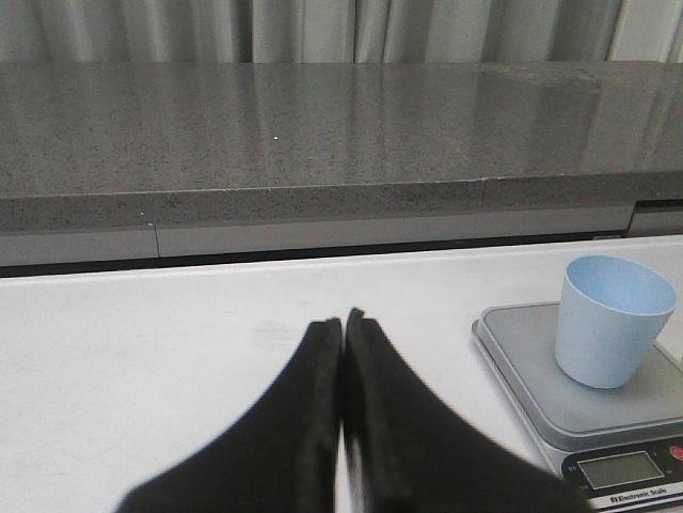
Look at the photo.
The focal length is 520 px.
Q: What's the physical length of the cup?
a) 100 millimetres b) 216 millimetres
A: a)
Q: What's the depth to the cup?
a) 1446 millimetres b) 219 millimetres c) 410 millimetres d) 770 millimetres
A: c)
